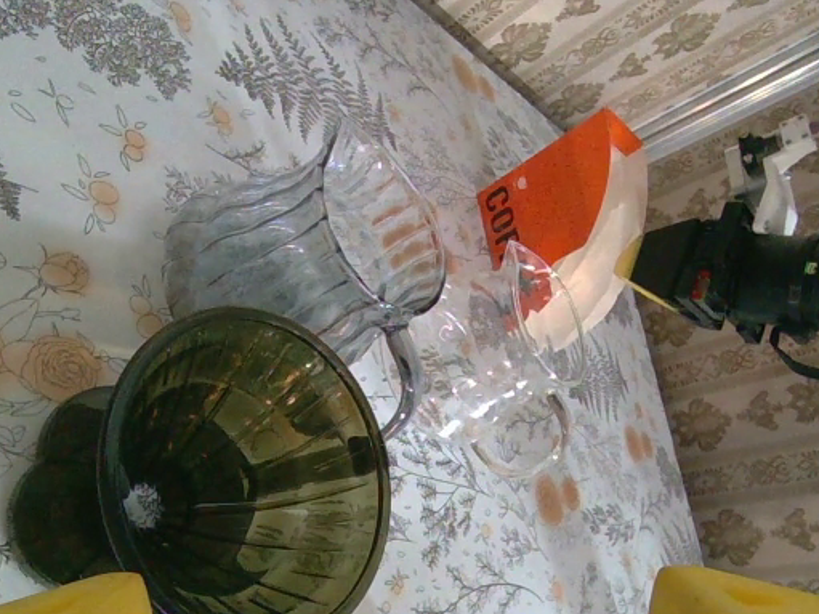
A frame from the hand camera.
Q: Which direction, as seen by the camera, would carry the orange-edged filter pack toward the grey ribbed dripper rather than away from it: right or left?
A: left
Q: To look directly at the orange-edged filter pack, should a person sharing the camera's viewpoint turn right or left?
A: right
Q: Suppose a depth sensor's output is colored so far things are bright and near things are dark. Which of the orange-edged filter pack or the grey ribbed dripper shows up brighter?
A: the orange-edged filter pack
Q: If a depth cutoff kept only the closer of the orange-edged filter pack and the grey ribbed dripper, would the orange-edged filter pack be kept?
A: no
